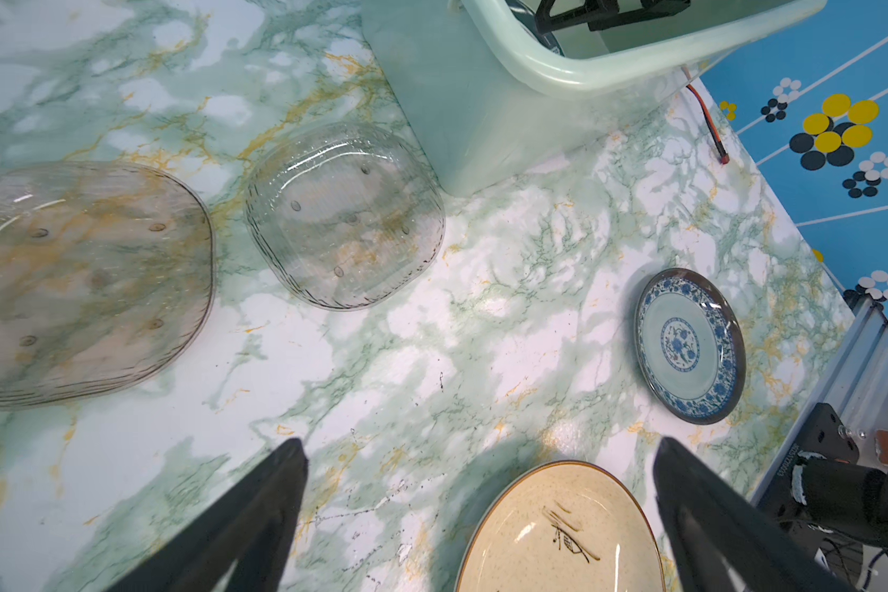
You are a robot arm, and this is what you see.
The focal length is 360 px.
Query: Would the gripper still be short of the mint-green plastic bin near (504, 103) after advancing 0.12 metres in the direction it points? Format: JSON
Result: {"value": true}
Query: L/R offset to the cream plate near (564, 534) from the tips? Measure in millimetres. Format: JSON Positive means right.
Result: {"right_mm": 76}
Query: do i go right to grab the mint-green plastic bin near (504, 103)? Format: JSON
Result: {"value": true}
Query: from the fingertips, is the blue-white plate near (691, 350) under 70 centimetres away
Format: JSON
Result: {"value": true}
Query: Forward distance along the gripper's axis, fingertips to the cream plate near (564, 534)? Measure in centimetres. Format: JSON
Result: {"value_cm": 10.4}
